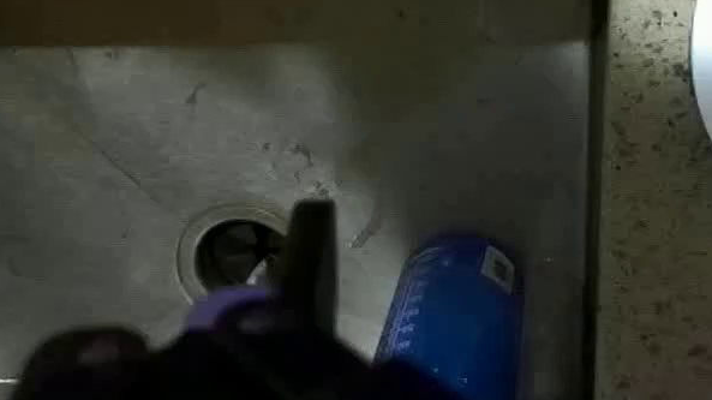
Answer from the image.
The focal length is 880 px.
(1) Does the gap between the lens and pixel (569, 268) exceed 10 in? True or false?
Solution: true
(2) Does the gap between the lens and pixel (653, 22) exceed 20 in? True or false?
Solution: false
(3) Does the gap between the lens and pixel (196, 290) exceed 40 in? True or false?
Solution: false
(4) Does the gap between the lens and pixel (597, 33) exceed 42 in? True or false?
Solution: false
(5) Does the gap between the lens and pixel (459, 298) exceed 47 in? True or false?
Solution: false
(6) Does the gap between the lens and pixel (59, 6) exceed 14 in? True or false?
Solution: true
